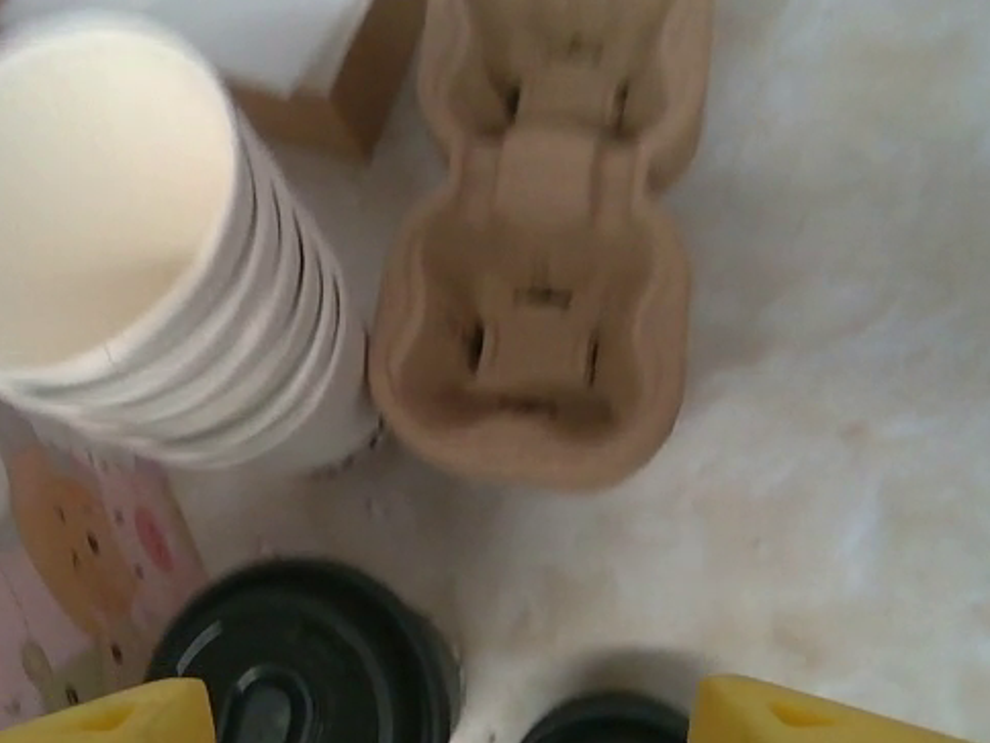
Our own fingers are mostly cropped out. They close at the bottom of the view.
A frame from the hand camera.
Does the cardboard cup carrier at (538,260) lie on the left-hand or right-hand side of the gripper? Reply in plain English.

To line up with the cardboard cup carrier at (538,260), the gripper must shift right.

